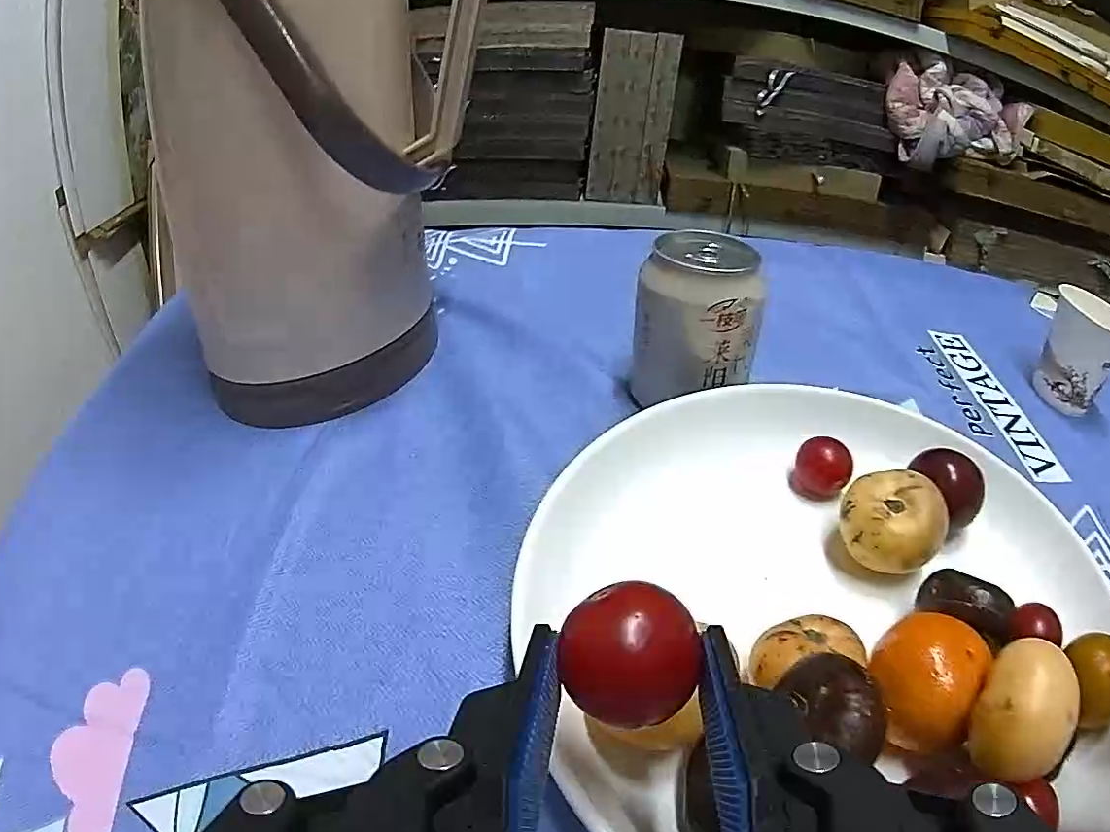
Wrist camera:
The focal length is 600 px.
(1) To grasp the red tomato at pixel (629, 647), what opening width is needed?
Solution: 2.8 centimetres.
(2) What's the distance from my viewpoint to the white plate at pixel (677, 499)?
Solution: 25.6 centimetres.
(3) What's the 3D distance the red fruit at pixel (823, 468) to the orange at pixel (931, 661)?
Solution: 11.4 centimetres.
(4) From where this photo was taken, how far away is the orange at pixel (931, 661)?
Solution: 16.4 centimetres.
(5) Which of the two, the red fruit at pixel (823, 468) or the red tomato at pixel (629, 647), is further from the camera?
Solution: The red fruit.
